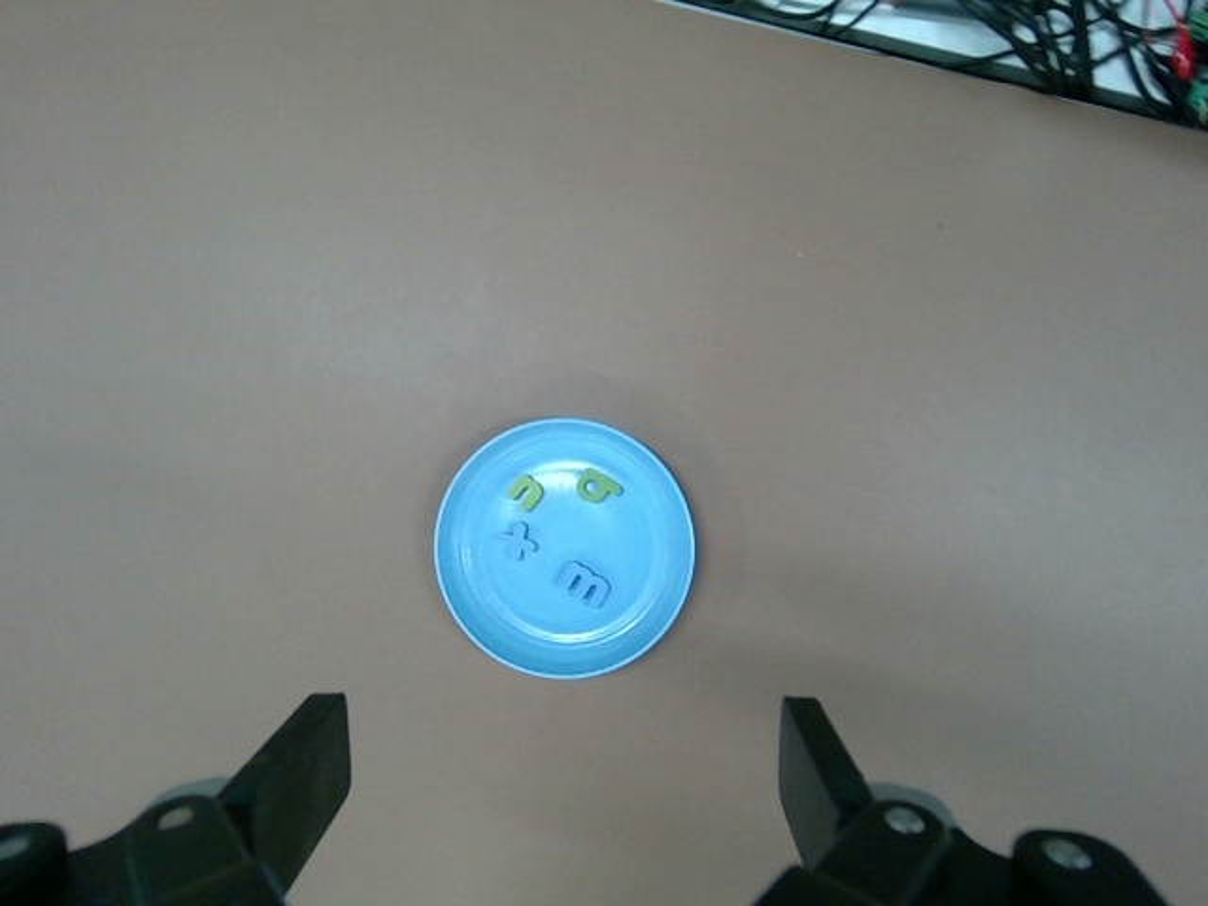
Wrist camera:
For the blue plate, the width is twenty centimetres.
Along the camera's viewing axis, the blue plate is fifty-eight centimetres out.
